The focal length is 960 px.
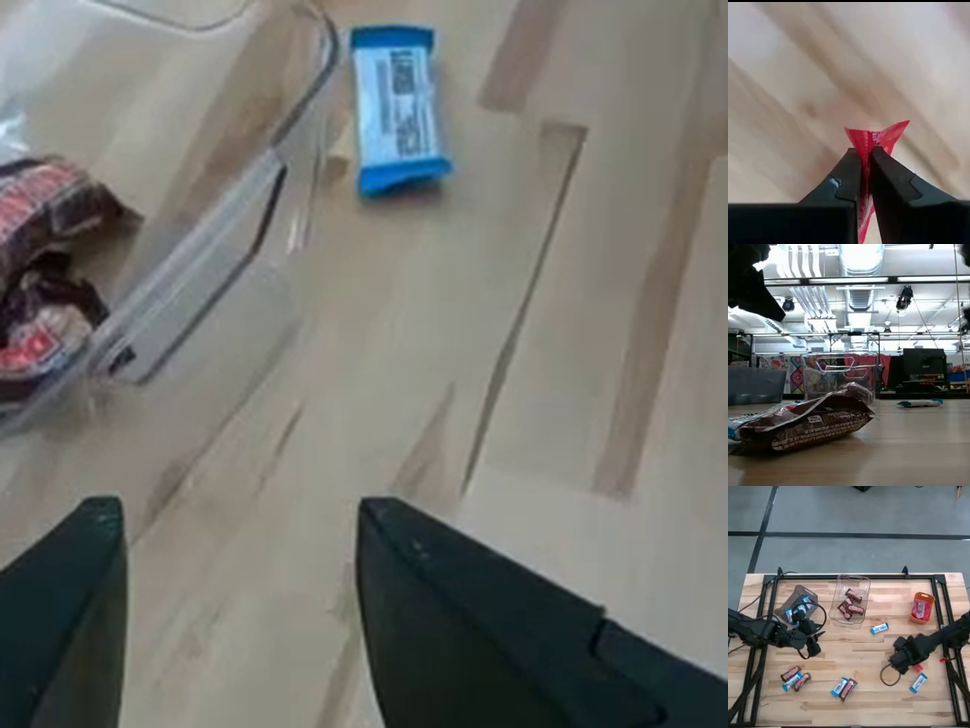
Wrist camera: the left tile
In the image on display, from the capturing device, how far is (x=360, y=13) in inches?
17.05

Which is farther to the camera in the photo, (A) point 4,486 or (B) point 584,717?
(A) point 4,486

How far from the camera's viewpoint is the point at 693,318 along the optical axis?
1.107ft

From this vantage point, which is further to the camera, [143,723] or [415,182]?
[415,182]

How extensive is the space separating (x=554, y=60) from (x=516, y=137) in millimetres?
50

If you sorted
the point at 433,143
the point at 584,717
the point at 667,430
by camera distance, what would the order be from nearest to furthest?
the point at 584,717, the point at 667,430, the point at 433,143

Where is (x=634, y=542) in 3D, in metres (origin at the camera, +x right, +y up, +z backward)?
(0.073, -0.050, -0.289)

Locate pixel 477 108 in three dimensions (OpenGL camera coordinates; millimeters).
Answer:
(43, 101, -397)

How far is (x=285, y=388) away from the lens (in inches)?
12.39

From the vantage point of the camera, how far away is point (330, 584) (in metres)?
0.276

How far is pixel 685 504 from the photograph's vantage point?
29.7 cm

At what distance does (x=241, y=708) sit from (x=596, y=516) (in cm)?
11.5

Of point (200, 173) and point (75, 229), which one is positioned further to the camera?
point (200, 173)

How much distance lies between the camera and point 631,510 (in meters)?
0.295

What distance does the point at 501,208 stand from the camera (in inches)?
14.37

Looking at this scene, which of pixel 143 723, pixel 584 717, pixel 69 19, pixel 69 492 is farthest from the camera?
pixel 69 19

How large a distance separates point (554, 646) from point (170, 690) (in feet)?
0.669

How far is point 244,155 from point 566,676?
33.2cm

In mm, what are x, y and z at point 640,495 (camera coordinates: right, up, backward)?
(77, -38, -298)

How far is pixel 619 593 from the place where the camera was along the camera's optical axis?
280 millimetres

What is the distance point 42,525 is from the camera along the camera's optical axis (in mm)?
282

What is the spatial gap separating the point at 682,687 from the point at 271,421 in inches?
9.58

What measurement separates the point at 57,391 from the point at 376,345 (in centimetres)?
10.7
